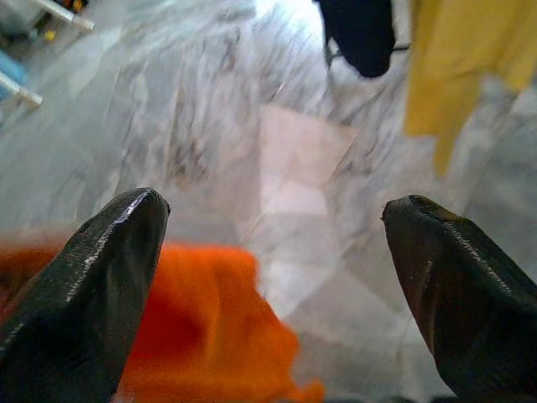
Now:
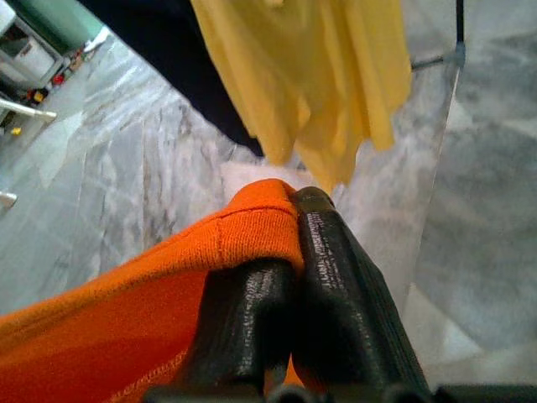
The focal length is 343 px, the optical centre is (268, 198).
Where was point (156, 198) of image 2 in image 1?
[186, 127]
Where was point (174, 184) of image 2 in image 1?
[208, 116]
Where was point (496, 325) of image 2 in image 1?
hidden
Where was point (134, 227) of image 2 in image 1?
[159, 151]
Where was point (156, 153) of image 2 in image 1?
[193, 82]
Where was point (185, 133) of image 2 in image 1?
[227, 67]
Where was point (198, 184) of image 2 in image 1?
[233, 120]
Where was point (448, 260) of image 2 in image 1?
hidden
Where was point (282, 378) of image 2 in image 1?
moved
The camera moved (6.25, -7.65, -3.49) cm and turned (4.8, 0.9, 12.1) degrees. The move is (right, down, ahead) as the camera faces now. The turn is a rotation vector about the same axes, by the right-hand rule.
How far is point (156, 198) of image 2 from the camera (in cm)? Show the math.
In image 1: (186, 127)
Lens distortion: small
With the camera's turn undone = (186, 127) rotated by (-4.8, -0.9, -12.1) degrees = (171, 175)
Parallax in y = 175 - 198 = -23 px
Pixels from centre = 175 - 198 = -23 px
Depth = (focal length * move down - pixels from centre * move ahead) / parallax = (343 * (-7.65) - (-23) * (-3.49)) / (-23) = (-2623.95 - 80.27) / (-23) = -2704.22 / (-23) = 117.6 cm
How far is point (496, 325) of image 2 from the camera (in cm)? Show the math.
In image 1: hidden, so can't triangulate
Depth by eye ≈ 66.9 cm
